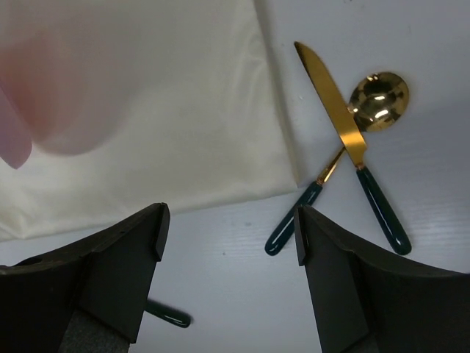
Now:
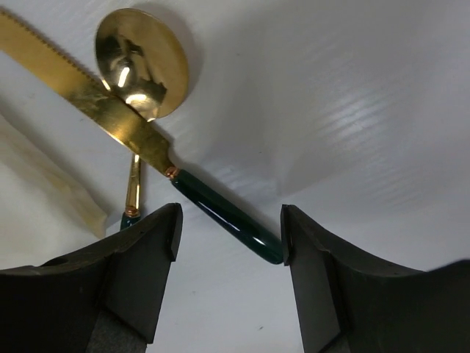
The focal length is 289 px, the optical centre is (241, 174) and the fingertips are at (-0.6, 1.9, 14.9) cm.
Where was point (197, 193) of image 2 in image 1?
[369, 183]
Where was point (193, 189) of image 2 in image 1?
[368, 180]
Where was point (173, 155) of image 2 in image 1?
[365, 156]
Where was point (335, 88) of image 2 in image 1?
out of view
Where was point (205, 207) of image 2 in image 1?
[371, 194]
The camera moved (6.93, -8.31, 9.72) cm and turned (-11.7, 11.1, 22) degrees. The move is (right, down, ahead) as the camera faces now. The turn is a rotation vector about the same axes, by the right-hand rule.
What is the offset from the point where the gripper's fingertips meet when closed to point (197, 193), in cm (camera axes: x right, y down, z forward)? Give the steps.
In image 1: (369, 183)
Lens distortion: small
Corrected for the turn = (369, 183) rotated by (11.7, -11.1, -22) degrees = (294, 89)
Parallax in y = 89 - 193 = -104 px
Pixels from centre = 89 - 174 = -85 px
Depth = (focal length * move down - pixels from centre * move ahead) / parallax = (289 * (-8.31) - (-85) * 9.72) / (-104) = (-2401.59 - (-826.2)) / (-104) = -1575.39 / (-104) = 15.1 cm
Right of the camera = (x - centre x) * depth / focal length = (197 - 241) * 15.1 / 289 = -2.3 cm
Down from the camera = (y - centre y) * depth / focal length = (193 - 174) * 15.1 / 289 = 1.0 cm
Offset = (right, down, depth) - fingertips = (-2.3, 1.0, 15.1) - (-0.6, 1.9, 14.9) = (-1.7, -0.9, 0.2) cm
Between the fingers? maybe
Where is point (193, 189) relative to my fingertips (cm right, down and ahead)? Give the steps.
In image 1: (368, 180)
Lens distortion: small
Corrected for the turn = (368, 180) rotated by (11.7, -11.1, -22) degrees = (292, 86)
Parallax in y = 86 - 189 = -103 px
Pixels from centre = 86 - 174 = -88 px
Depth = (focal length * move down - pixels from centre * move ahead) / parallax = (289 * (-8.31) - (-88) * 9.72) / (-103) = (-2401.59 - (-855.36)) / (-103) = -1546.23 / (-103) = 15.0 cm
Right of the camera = (x - centre x) * depth / focal length = (193 - 241) * 15.0 / 289 = -2.5 cm
Down from the camera = (y - centre y) * depth / focal length = (189 - 174) * 15.0 / 289 = 0.8 cm
Offset = (right, down, depth) - fingertips = (-2.5, 0.8, 15.0) - (-0.6, 1.9, 14.9) = (-1.9, -1.1, 0.1) cm
Between the fingers? maybe
